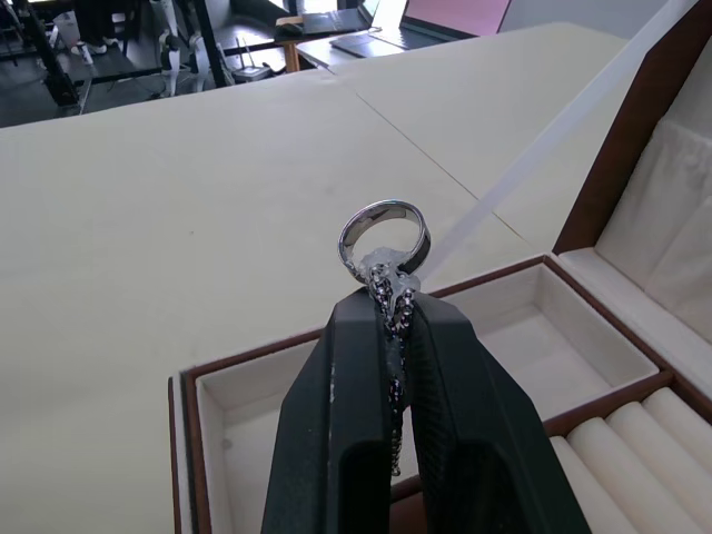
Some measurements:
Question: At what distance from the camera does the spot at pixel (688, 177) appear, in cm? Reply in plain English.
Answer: The spot at pixel (688, 177) sits about 19 centimetres away.

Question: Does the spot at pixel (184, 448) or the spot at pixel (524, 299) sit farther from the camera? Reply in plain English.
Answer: That would be the spot at pixel (524, 299).

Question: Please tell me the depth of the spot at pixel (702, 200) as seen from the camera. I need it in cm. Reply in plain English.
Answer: 19 centimetres or so.

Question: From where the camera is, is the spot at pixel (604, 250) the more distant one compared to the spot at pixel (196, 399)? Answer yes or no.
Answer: yes

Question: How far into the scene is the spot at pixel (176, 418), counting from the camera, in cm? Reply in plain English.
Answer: I'd estimate 15 centimetres.

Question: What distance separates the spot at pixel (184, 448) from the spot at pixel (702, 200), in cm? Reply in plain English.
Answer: Around 23 centimetres.

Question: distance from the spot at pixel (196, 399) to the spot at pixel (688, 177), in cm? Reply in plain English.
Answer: About 23 centimetres.

